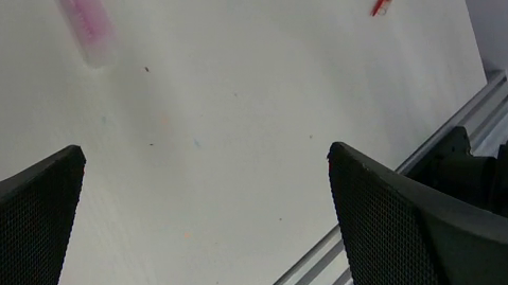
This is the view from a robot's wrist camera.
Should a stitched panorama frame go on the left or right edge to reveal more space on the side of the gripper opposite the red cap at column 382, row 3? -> Left
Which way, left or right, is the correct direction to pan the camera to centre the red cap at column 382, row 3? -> Right
